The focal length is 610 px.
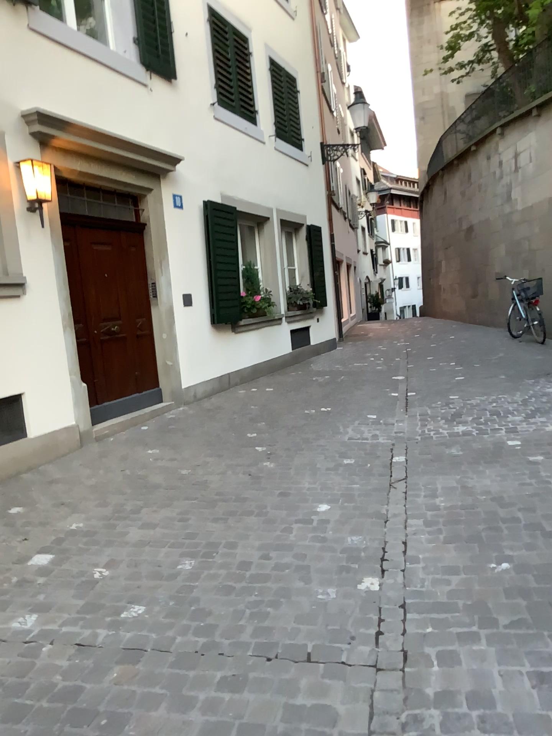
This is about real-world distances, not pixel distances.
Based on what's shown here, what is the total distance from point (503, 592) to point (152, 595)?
1.49m

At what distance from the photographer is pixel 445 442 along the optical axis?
4.66m

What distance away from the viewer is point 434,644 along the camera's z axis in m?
2.20

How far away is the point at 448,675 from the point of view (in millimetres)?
2023

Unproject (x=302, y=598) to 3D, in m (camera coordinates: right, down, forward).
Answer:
(0.12, 1.01, 2.60)

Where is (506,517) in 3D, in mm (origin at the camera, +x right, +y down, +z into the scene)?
(1209, 824, 3191)

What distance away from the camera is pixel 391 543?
3066 mm

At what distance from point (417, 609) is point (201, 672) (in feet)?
2.91

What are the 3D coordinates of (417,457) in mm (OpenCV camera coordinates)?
(1027, 702, 4410)

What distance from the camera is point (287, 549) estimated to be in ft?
10.1

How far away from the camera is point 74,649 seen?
2.31 metres

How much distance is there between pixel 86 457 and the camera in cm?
491

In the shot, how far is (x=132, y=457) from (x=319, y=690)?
10.2 ft

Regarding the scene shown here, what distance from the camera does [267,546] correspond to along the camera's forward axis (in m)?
3.13

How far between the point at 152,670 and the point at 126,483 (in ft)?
7.03

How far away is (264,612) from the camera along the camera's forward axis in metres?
2.49

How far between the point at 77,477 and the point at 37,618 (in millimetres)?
1891
